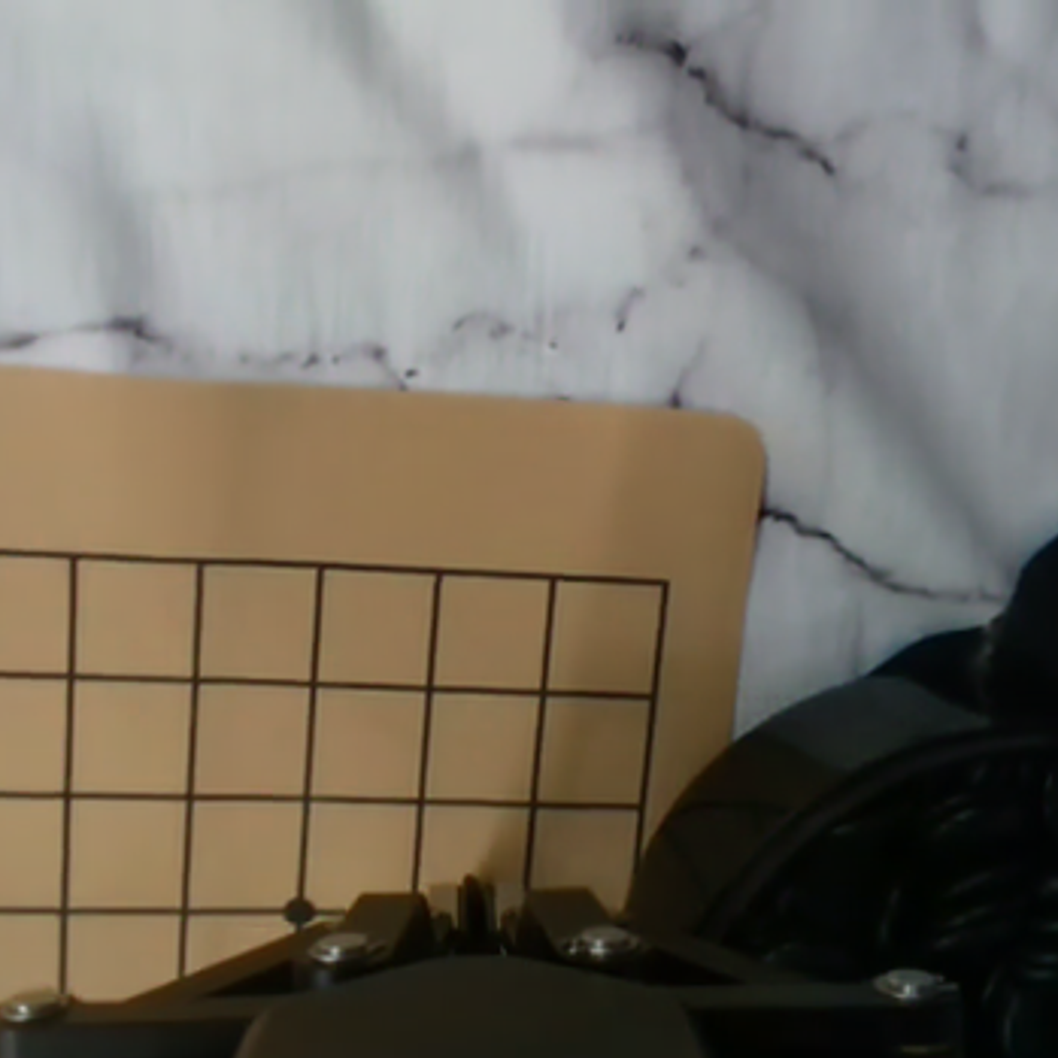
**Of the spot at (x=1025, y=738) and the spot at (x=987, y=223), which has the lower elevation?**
spot at (x=987, y=223)

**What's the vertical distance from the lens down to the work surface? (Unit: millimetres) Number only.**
255

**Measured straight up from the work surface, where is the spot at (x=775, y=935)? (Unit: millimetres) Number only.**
38

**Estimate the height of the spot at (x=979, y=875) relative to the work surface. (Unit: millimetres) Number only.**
39

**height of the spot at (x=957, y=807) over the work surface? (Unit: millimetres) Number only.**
40

